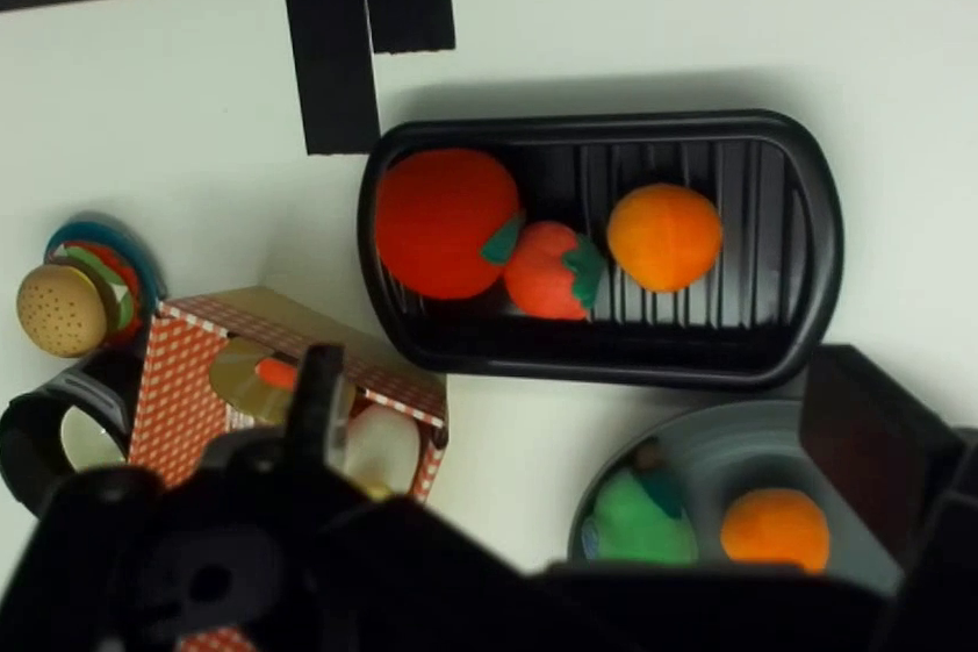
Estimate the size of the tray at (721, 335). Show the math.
Physical size ≈ 26.1 cm
Edge pixels: (359, 250), (841, 250)
Size in the image = 841 - 359 = 482 px
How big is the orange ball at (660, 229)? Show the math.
Physical size ≈ 5.8 cm
Edge pixels: (626, 195), (704, 274)
Size in the image = √((704 - 626)² + (274 - 195)²) = 111 px
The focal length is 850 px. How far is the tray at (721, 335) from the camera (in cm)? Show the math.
Depth = focal length × physical size / size in the image = 850 × 26.1 / 482 = 46.0 cm
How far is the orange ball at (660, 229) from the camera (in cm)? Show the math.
Depth = focal length × physical size / size in the image = 850 × 5.8 / 111 = 44.4 cm
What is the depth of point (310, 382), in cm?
13.9
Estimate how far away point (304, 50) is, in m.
0.504
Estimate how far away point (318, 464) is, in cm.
11.6
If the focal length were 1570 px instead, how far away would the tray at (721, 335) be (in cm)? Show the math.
Depth = focal length × physical size / size in the image = 1570 × 26.1 / 482 = 85.0 cm
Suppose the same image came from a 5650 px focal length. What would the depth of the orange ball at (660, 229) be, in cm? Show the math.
Depth = focal length × physical size / size in the image = 5650 × 5.8 / 111 = 295.2 cm
